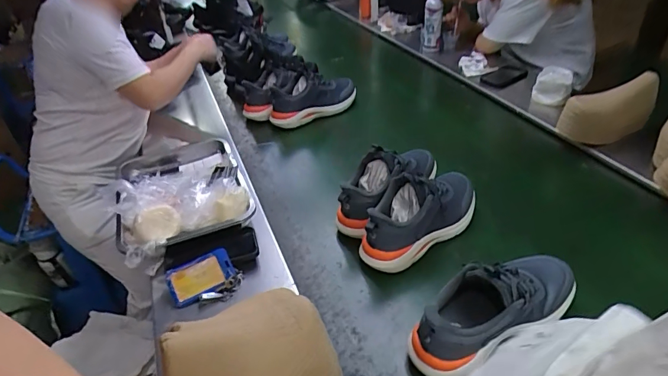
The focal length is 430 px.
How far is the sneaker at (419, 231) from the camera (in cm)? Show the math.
Edge pixels: (359, 253), (470, 180)
Actual size across the line of sight ~ 25.6 cm
Size in pixels = sqrt((470 - 359)**2 + (253 - 180)**2) = 133 px
Distance = focal length * actual size / size in pixels = 430 * 25.6 / 133 = 82.8 cm
